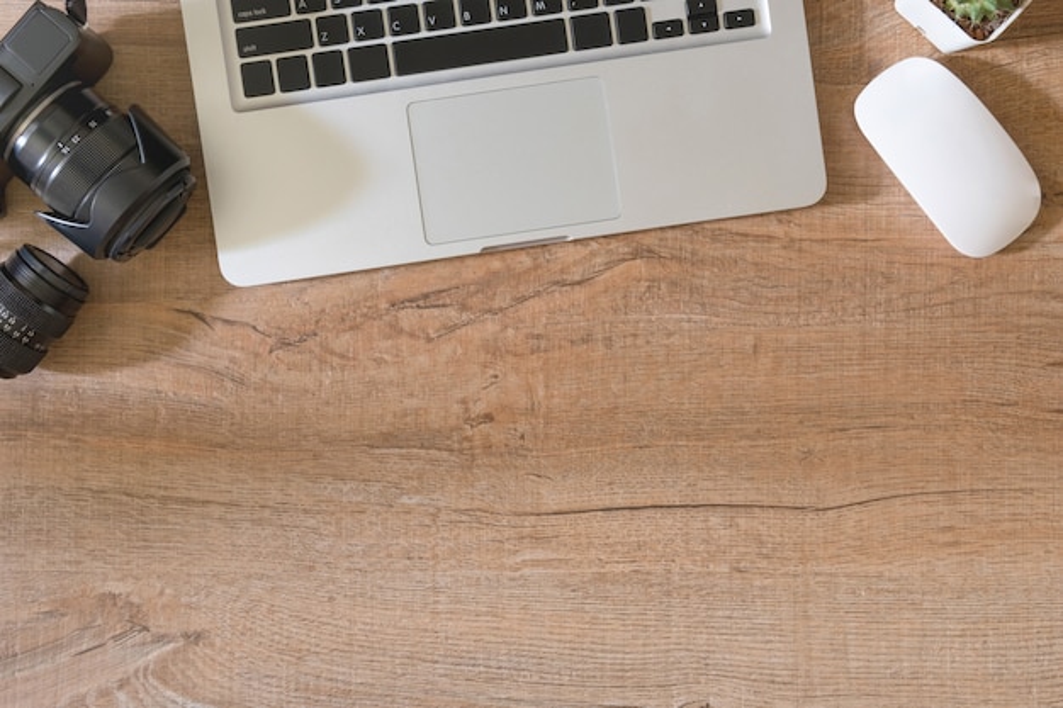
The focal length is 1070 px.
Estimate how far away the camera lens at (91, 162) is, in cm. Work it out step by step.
Endpoints: (39, 107), (167, 234)
True size ≈ 11.2 cm
Size in the image = √((167 − 39)² + (234 − 107)²) = 180 px
Distance from the camera = focal length × true size ÷ size in the image = 1070 × 11.2 ÷ 180 = 66.6 cm
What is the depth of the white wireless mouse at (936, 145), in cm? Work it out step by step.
Endpoints: (884, 70), (1018, 238)
True size ≈ 14.5 cm
Size in the image = √((1018 − 884)² + (238 − 70)²) = 215 px
Distance from the camera = focal length × true size ÷ size in the image = 1070 × 14.5 ÷ 215 = 72.2 cm
